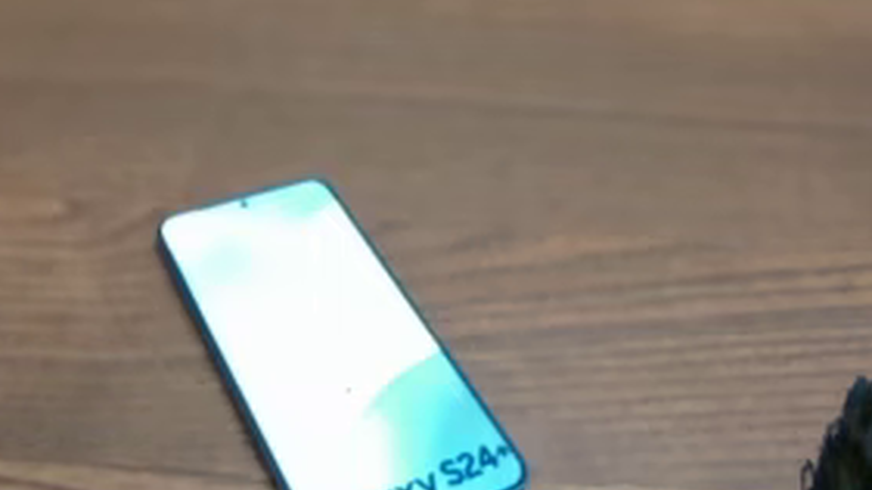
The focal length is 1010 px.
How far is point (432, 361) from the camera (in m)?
0.349
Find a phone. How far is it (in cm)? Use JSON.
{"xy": [389, 451], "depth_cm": 32.0}
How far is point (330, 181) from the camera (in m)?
0.436
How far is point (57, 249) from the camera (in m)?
0.390
